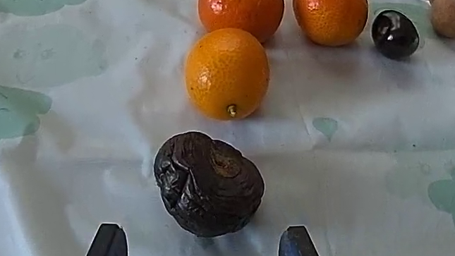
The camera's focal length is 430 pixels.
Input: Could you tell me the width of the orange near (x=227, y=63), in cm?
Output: 3.3 cm
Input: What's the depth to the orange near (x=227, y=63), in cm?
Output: 16.7 cm
